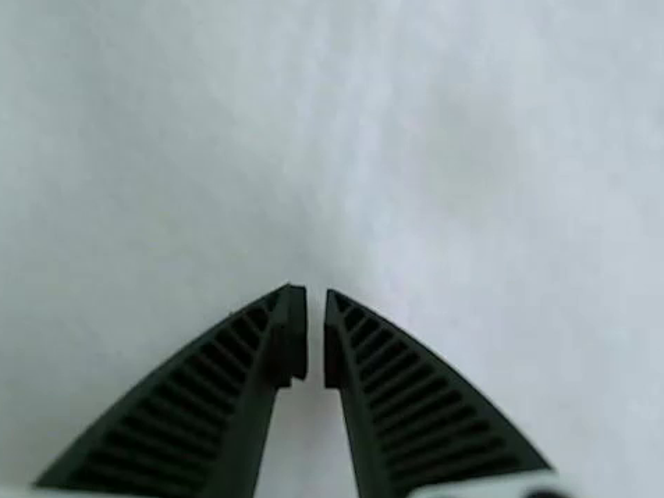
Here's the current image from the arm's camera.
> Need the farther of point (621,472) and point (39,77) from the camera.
Point (39,77)
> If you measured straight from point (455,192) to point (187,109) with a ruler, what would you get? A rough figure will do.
7cm
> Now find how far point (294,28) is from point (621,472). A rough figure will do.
12cm
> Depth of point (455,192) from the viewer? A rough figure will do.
13cm
